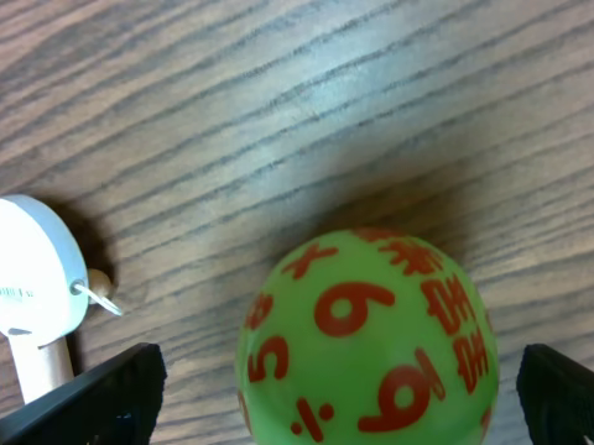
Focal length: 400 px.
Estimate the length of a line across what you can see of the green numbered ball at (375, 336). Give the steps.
Real size ≈ 5.6 cm
Opposite edges: (240, 336), (493, 336)
Apparent size = 493 - 240 = 253 px
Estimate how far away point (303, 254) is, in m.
0.09
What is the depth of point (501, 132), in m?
0.12
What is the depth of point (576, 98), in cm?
12.2
